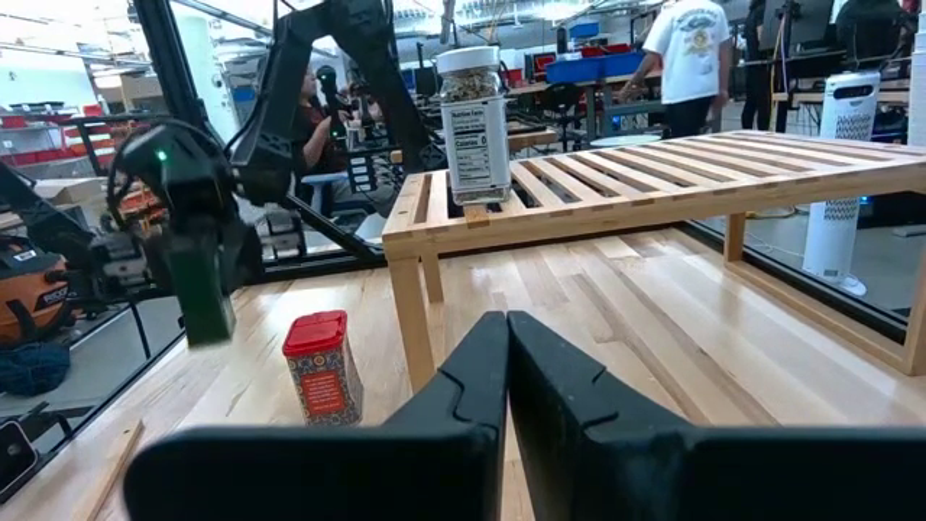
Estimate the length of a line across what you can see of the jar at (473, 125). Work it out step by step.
Actual size ≈ 4.7 cm
Opposite edges: (442, 128), (506, 122)
Size in the image = √((506 − 442)² + (128 − 122)²) = 64 px
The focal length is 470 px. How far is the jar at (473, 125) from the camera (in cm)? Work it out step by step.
Distance from the camera = focal length × actual size / size in the image = 470 × 4.7 / 64 = 34.5 cm
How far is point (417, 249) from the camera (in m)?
0.34
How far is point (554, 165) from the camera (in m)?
0.51
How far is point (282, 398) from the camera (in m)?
0.44
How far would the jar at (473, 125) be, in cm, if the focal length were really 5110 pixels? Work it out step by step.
Distance from the camera = focal length × actual size / size in the image = 5110 × 4.7 / 64 = 375.3 cm
